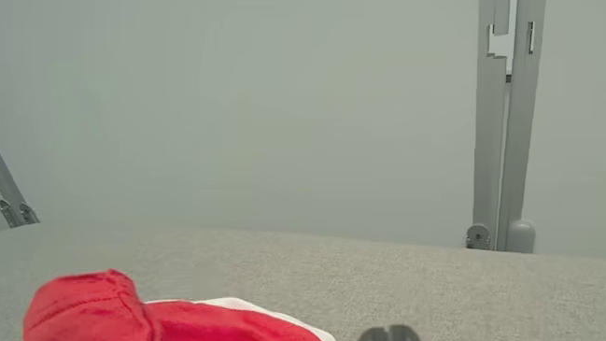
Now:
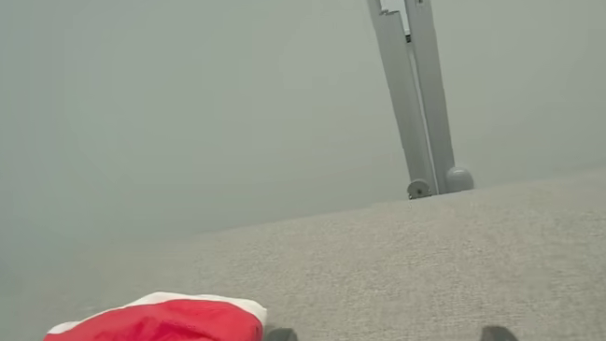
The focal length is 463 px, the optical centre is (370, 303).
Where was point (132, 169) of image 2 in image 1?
[197, 146]
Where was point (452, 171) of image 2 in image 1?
[517, 224]
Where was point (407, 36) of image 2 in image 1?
[507, 76]
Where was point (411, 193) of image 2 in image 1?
[469, 236]
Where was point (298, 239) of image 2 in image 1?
[366, 266]
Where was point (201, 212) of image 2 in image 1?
[254, 203]
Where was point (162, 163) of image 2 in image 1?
[229, 147]
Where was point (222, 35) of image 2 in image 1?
[323, 38]
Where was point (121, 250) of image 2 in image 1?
[178, 230]
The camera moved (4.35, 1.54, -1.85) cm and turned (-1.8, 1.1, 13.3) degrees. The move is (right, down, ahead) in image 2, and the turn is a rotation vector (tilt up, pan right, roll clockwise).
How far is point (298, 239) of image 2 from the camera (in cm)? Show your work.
Same point in image 1: (366, 266)
Lens distortion: small
Corrected for the turn = (366, 266) rotated by (1.8, -1.1, -13.3) degrees = (347, 254)
Disparity in x = 347 - 298 = 49 px
Pixels from centre = 347 - 370 = -23 px
Depth = (focal length * move right - pixels from centre * move ahead) / disparity = (463 * 4.35 - (-23) * (-1.85)) / 49 = (2014.05 - 42.55) / 49 = 1971.5 / 49 = 40.2 cm
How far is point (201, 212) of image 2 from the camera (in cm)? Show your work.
Same point in image 1: (254, 203)
Lens distortion: small
Corrected for the turn = (254, 203) rotated by (1.8, -1.1, -13.3) degrees = (222, 218)
Disparity in x = 222 - 201 = 21 px
Pixels from centre = 222 - 370 = -148 px
Depth = (focal length * move right - pixels from centre * move ahead) / disparity = (463 * 4.35 - (-148) * (-1.85)) / 21 = (2014.05 - 273.8) / 21 = 1740.25 / 21 = 82.9 cm
